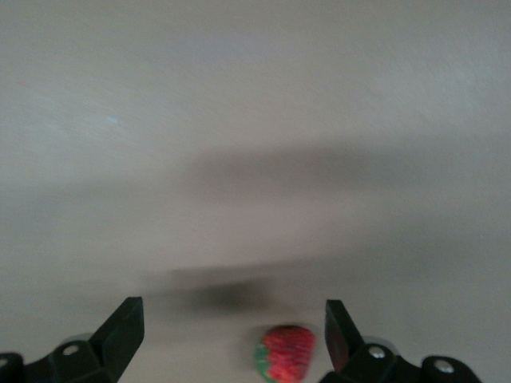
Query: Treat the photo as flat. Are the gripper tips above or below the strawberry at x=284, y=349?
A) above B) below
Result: A
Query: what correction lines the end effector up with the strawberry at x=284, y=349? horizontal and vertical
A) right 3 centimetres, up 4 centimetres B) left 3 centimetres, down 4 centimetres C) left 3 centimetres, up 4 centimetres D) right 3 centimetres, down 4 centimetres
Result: D
